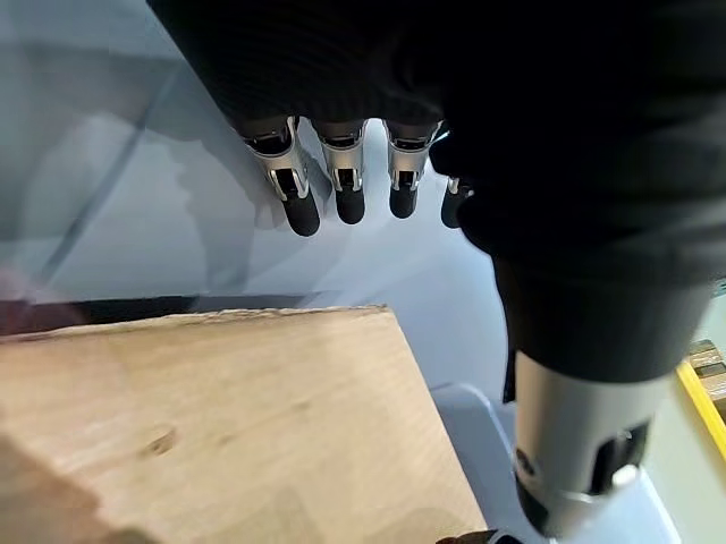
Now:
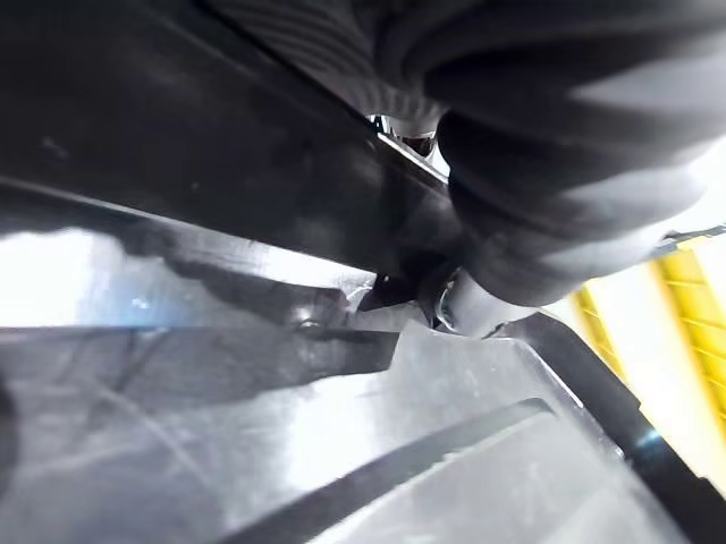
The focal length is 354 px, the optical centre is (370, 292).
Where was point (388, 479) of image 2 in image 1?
out of view
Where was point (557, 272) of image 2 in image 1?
moved
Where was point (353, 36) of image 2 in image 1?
moved
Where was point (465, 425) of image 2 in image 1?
out of view
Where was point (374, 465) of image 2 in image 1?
out of view
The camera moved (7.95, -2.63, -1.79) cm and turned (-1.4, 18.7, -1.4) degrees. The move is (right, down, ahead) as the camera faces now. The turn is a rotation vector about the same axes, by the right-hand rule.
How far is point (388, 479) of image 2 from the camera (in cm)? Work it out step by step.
In image 1: out of view, so can't triangulate
Estimated depth ≈ 11.3 cm
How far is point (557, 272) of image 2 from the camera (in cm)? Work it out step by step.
In image 1: it moved, so can't triangulate
Estimated depth ≈ 8.8 cm
